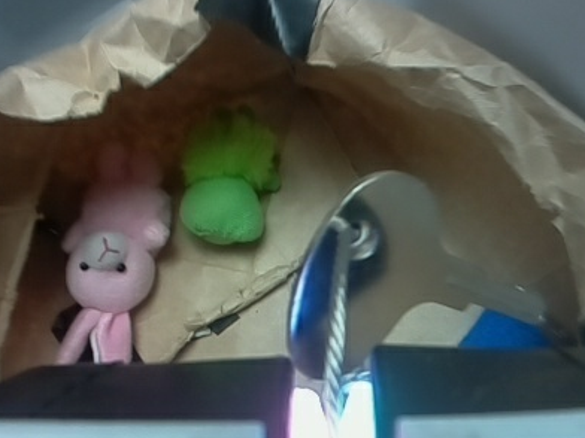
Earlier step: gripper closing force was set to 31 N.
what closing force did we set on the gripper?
The gripper closing force was set to 31 N.
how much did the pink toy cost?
Can't tell from the photo.
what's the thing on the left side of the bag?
It's a pink plush rabbit lying upside down.
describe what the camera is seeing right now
A look into an open brown paper bag with a pink plush rabbit, a fuzzy green toy, a shiny metal disc and something blue at the lower right, with dark gripper parts along the bottom edge.
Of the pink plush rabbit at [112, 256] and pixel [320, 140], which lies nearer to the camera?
pink plush rabbit at [112, 256]
